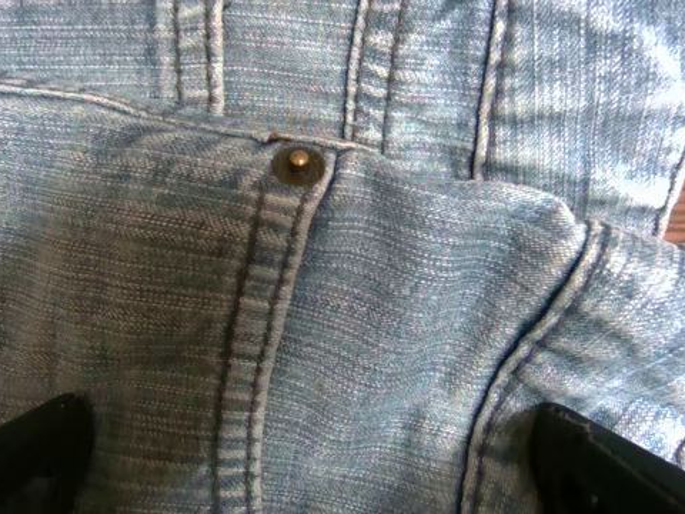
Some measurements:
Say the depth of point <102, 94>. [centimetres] 10.2 centimetres
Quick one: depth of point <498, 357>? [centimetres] 10.0 centimetres
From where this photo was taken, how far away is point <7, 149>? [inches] 3.9 inches
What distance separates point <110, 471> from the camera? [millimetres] 91 millimetres
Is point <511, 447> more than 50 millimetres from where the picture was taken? Yes
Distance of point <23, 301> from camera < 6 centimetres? No
